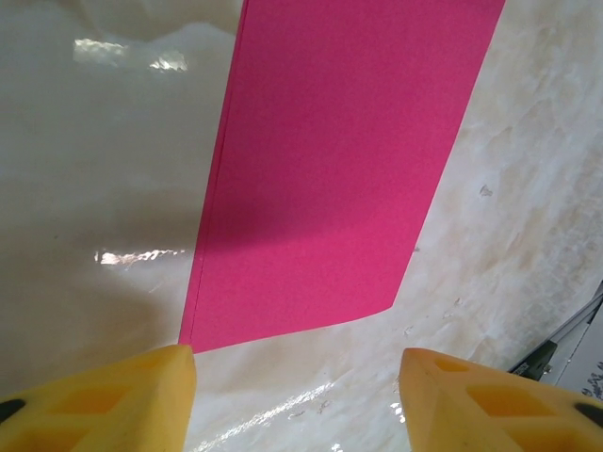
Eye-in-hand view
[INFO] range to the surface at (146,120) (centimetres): 7.4
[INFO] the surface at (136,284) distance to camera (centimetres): 8.7
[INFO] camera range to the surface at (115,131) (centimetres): 7.2
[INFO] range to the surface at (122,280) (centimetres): 8.5
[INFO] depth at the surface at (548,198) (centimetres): 23.5
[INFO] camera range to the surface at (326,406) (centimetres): 16.7
